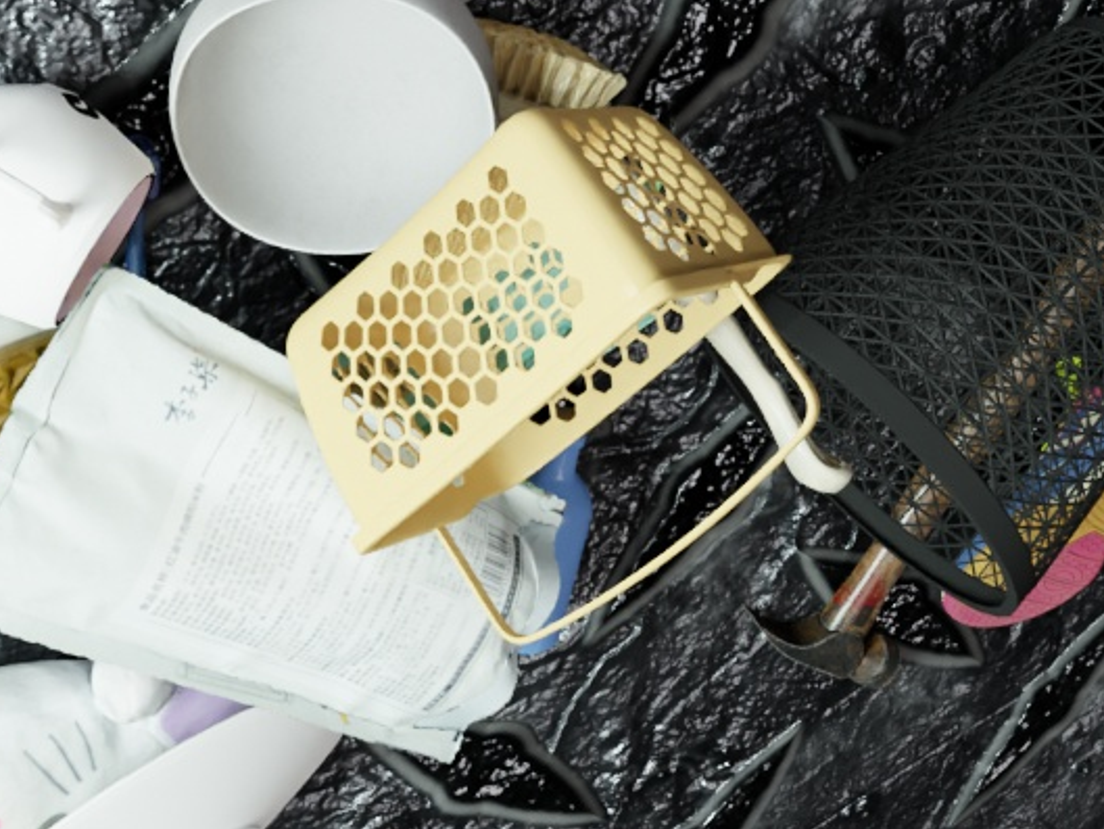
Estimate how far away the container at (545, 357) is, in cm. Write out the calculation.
Opposite edges: (339, 490), (786, 256)
Physical span across the view ~ 20.5 cm
Span in the image = sqrt((786 - 339)**2 + (490 - 256)**2) = 505 px
Focal length ~ 1910 px
Distance from the camera = focal length * physical span / span in the image = 1910 * 20.5 / 505 = 77.5 cm
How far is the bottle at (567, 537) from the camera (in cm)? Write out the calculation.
Opposite edges: (567, 446), (553, 651)
Physical span across the view ~ 10.5 cm
Span in the image = sqrt((567 - 553)**2 + (651 - 446)**2) = 205 px
Distance from the camera = focal length * physical span / span in the image = 1910 * 10.5 / 205 = 97.8 cm
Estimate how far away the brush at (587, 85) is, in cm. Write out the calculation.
Opposite edges: (479, 25), (848, 477)
Physical span across the view ~ 26.3 cm
Span in the image = sqrt((848 - 479)**2 + (477 - 25)**2) = 583 px
Distance from the camera = focal length * physical span / span in the image = 1910 * 26.3 / 583 = 86.2 cm
